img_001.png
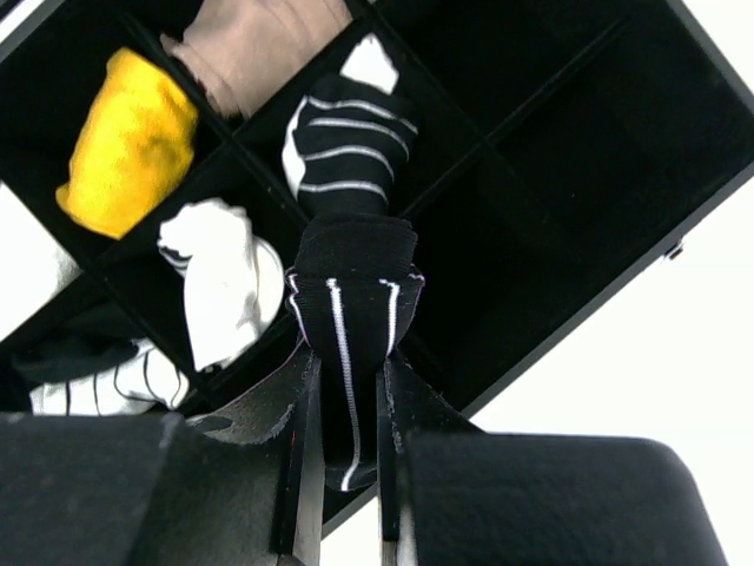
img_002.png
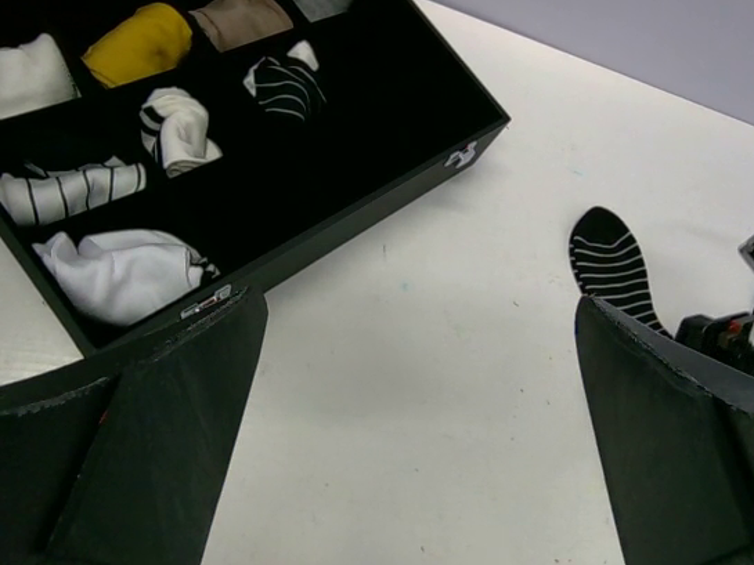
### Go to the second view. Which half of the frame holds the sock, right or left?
right

